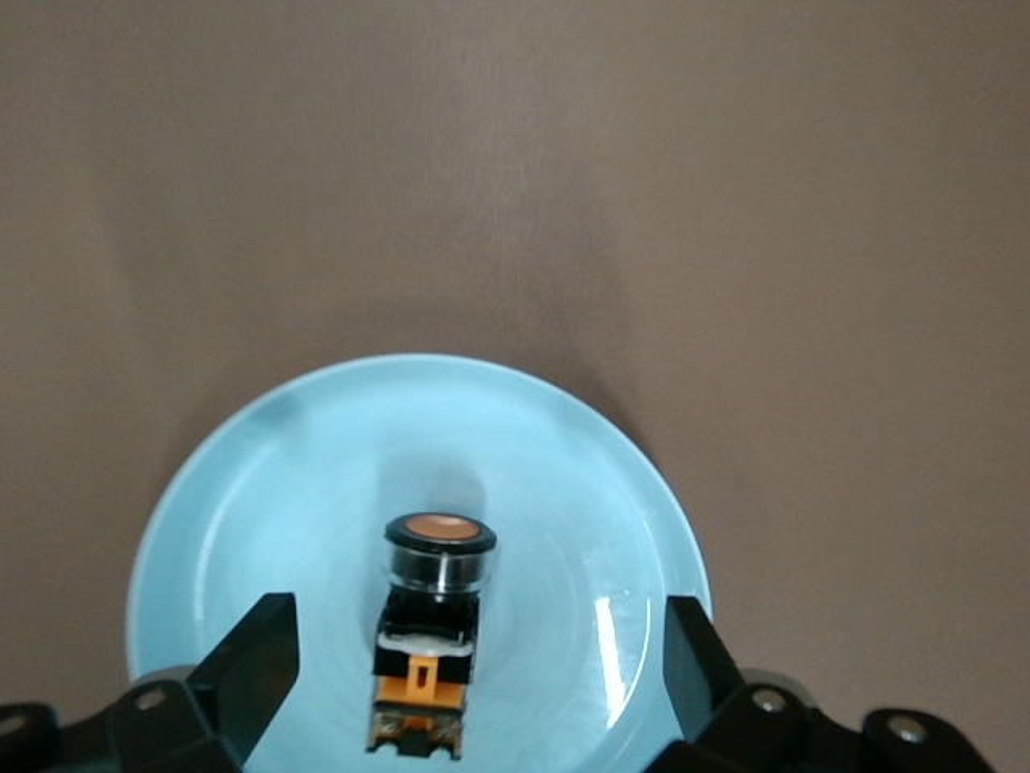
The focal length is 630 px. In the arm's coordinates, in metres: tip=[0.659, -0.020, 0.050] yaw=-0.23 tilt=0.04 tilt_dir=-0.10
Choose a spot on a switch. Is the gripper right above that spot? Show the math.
Switch: pixel (427, 632)
Where the gripper would land: (482, 590)
Offset right in the picture ≈ -0.017 m
Offset up in the picture ≈ -0.009 m
Picture right, in the arm's axes = (cos(yaw), sin(yaw)) = (cos(-0.23), sin(-0.23)) = (0.974, -0.228)
Picture up, in the arm's axes = (-sin(yaw), cos(yaw)) = (0.228, 0.974)
Move = offset right · picture right + offset up · picture up = -0.017 · (0.974, -0.228) + (-0.009) · (0.228, 0.974) = (-0.019, -0.005) m
Target = tip + move = (0.659, -0.020) + (-0.019, -0.005) = (0.640, -0.025) m
Distance to move = √((-0.019)² + (-0.005)²) = 0.01965 m
Lined up (within 0.02 m)? 0.01965 < 0.02, so yes
